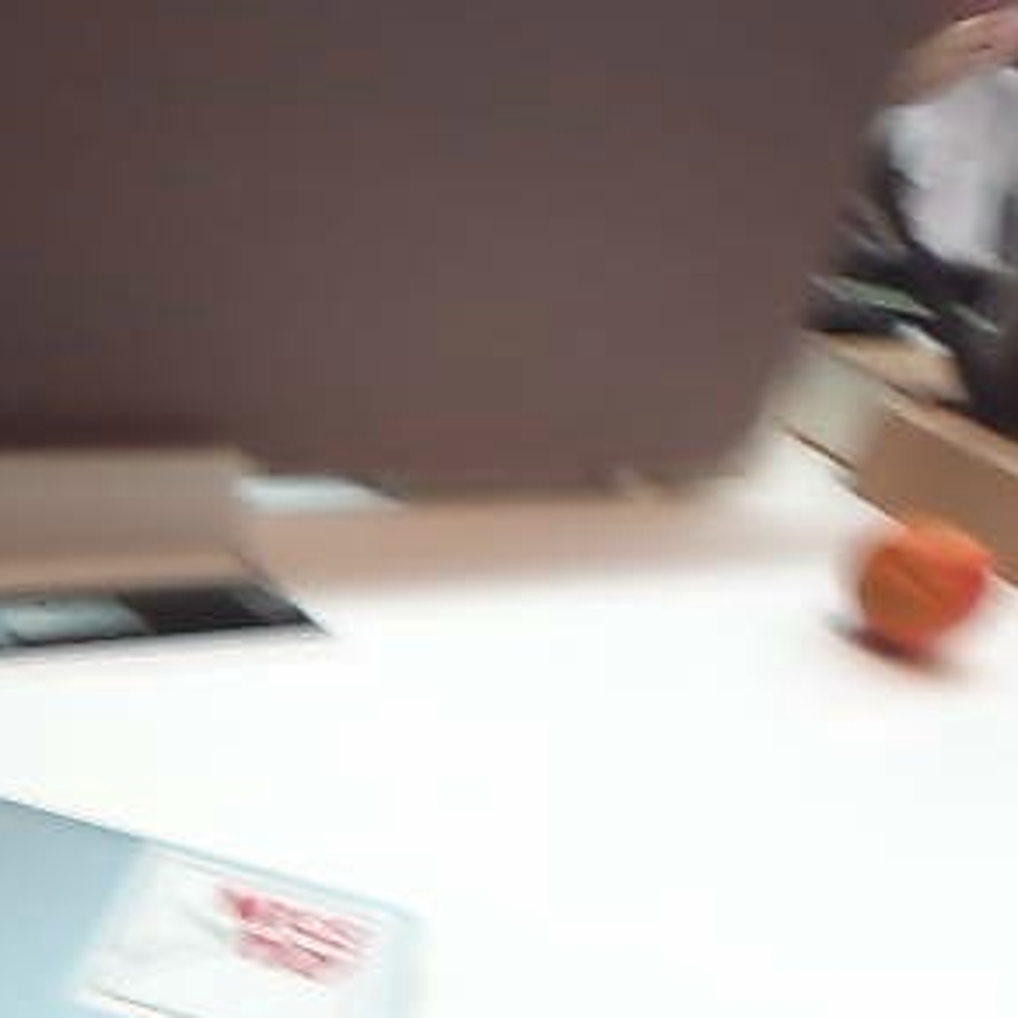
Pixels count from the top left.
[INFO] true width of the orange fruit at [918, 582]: 75 mm
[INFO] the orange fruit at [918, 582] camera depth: 871 mm
